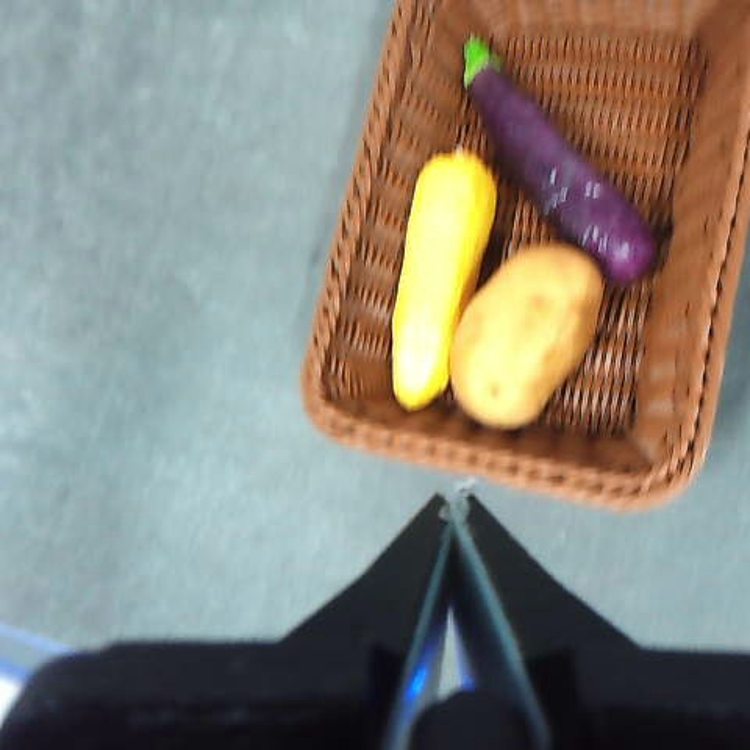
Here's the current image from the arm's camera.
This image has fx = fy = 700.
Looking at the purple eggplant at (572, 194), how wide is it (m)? 0.029 m
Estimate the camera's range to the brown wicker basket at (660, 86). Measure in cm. 39.6 cm
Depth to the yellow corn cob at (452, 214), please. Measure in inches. 13.9 in
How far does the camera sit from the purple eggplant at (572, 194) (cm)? 34.3 cm
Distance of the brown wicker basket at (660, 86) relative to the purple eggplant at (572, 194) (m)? 0.107 m
